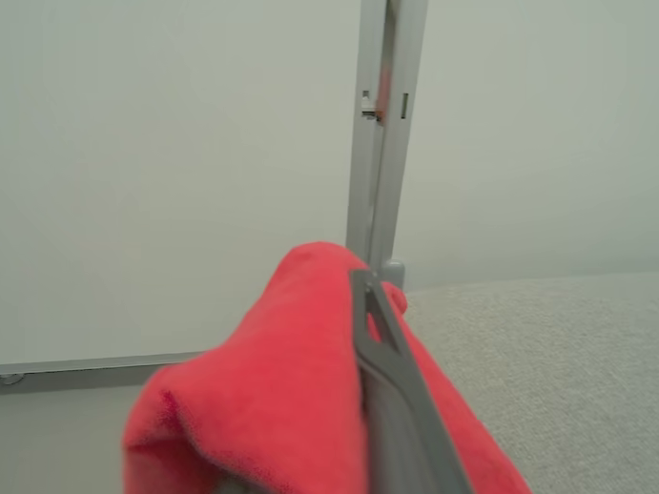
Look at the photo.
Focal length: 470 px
Pick the farther one: the surface at 204,51 or the surface at 450,319. Reply in plain English.
=> Of the pair the surface at 204,51 and the surface at 450,319, the one farther out is the surface at 204,51.
Check: the surface at 107,432 nearer than 180 centimeters to camera? (yes/no)
=> yes
Which is farther from the spot the photo was taken from, the surface at 261,8 or the surface at 255,217? Reply in plain English.
=> For the surface at 261,8 versus the surface at 255,217, the deeper object is the surface at 255,217.
How far away does the surface at 589,394 sit from the point where this was shot? Reply in plain English.
=> The photo places the surface at 589,394 at a depth of 33.5 centimeters.
Tell me how far into the scene the surface at 632,415 sits, measured from the camera. Reply in plain English.
=> The camera is separated from the surface at 632,415 by 31.5 centimeters.
